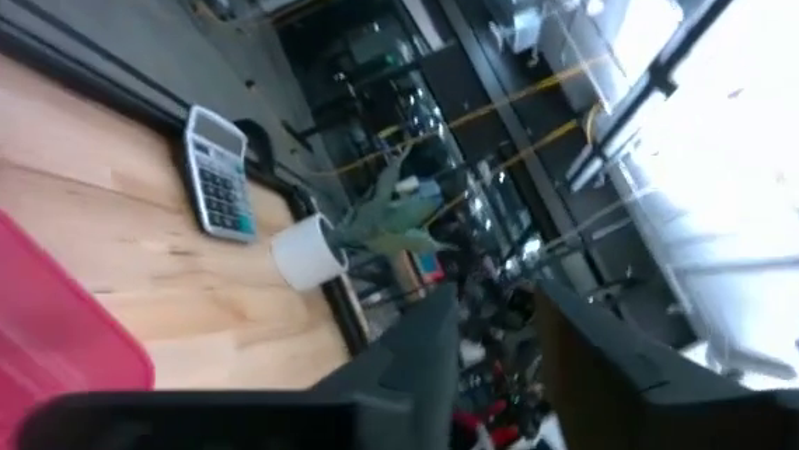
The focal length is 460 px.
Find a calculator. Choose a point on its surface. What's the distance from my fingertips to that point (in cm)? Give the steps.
Where the fingertips would meet: pixel (493, 301), depth ≈ 11.0 cm
Calculator: pixel (215, 138), depth ≈ 54.6 cm
Ahead = object depth − fingertip depth = 54.6 − 11.0 = 43.6 cm
Right of the fingertips ≈ -29.6 cm
Down from the fingertips ≈ -12.1 cm
Total distance = √(ahead² + right² + down²) = √(43.6² + (-29.6)² + (-12.1)²) = 54.1 cm
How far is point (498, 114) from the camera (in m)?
4.777
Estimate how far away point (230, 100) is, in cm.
360.5
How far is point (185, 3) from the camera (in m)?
3.621
